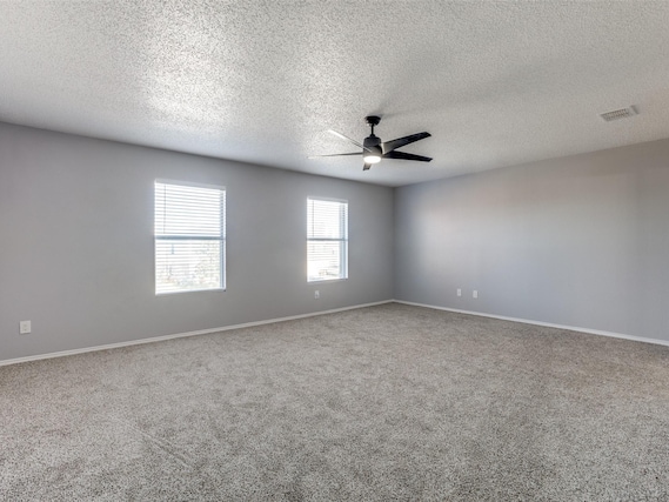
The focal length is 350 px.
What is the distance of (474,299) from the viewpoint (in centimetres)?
601

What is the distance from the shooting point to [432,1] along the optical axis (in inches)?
72.4

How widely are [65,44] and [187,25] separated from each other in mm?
897

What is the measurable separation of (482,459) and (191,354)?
10.4ft

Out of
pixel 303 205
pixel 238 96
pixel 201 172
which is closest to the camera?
pixel 238 96

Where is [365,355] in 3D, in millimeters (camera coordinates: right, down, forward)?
(343, 1153, 3825)

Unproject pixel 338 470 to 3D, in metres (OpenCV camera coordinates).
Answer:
(0.02, 1.17, 1.85)

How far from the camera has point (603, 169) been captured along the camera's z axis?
452 centimetres

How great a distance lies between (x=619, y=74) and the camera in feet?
8.29

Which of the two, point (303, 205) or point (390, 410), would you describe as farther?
point (303, 205)

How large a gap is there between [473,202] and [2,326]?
6470mm

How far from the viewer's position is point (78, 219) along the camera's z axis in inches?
161

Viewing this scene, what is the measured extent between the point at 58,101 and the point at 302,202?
3429 millimetres

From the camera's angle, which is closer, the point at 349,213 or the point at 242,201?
the point at 242,201

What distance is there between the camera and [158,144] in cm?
440

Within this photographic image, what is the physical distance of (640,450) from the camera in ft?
6.41

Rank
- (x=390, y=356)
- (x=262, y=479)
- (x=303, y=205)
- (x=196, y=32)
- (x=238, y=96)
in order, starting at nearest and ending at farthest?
(x=262, y=479)
(x=196, y=32)
(x=238, y=96)
(x=390, y=356)
(x=303, y=205)

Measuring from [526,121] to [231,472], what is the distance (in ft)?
13.0

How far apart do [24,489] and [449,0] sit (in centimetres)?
329

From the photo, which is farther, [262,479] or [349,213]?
[349,213]

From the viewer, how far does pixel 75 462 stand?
201 centimetres

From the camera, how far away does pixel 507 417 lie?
2.36 m

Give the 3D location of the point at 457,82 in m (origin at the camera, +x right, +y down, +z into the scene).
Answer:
(0.98, -1.33, 2.72)
